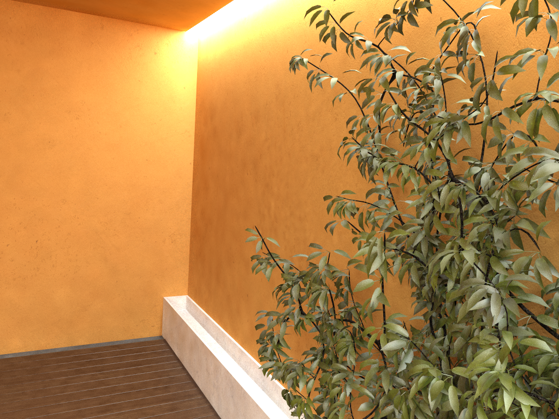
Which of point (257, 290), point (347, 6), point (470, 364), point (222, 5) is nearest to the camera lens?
point (470, 364)

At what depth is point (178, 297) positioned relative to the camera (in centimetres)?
490

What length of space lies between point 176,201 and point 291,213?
2064 mm

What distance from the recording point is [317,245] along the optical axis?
1.91 m

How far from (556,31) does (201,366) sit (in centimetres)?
335

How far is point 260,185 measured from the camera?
345 centimetres

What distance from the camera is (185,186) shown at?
482 centimetres

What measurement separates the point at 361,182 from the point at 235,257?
1.71 metres

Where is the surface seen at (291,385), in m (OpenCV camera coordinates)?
(0.05, 0.79, 2.18)

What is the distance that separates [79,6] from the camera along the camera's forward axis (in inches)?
158

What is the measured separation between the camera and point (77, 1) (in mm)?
3865

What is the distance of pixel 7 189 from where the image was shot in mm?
4101

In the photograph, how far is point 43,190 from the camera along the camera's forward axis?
13.9ft

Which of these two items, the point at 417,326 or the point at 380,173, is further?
the point at 380,173

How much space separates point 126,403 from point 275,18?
9.61 feet

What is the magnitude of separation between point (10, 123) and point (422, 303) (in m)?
3.79

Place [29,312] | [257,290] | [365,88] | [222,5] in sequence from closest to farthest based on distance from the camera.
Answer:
1. [365,88]
2. [257,290]
3. [222,5]
4. [29,312]

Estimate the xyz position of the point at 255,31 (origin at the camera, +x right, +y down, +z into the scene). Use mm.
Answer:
(-173, -1295, 3528)

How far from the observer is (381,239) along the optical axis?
1422 millimetres

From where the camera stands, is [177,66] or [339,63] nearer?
[339,63]

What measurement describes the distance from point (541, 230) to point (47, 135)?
4.02m

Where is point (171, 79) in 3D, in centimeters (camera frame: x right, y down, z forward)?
(-103, -124, 461)
